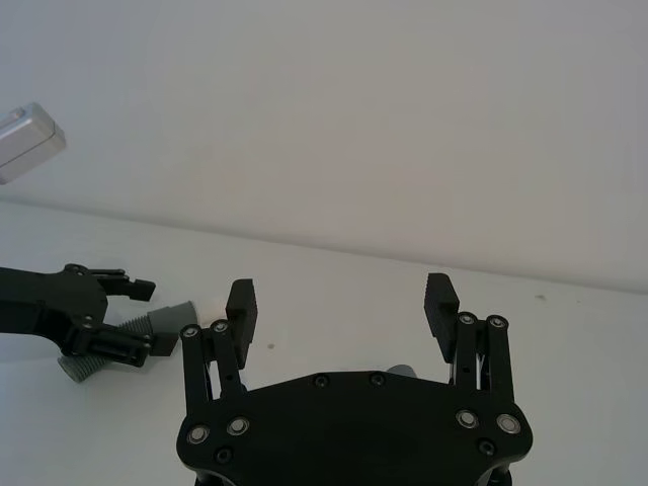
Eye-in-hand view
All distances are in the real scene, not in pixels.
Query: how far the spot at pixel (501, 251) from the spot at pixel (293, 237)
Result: About 23.2 cm, straight-line.
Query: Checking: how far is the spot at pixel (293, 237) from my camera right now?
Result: Close to 47.8 cm.
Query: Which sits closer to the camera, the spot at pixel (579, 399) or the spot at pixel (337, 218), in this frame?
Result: The spot at pixel (579, 399) is in front.
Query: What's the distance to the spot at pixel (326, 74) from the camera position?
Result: Depth: 35.9 cm.
